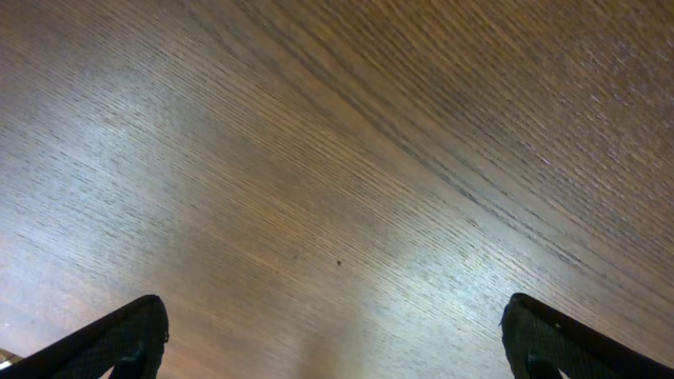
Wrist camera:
Has the spot at pixel (x=417, y=330) got more than 50 centimeters of space between it and the camera? Return JSON. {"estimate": false}
How far off is the spot at pixel (x=251, y=213) from whoever took this picture? Answer in centimetres. Return JSON. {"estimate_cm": 19.1}
Say whether the spot at pixel (x=351, y=276) is located less than 50 centimeters from the camera that shot this. Return JSON. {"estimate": true}
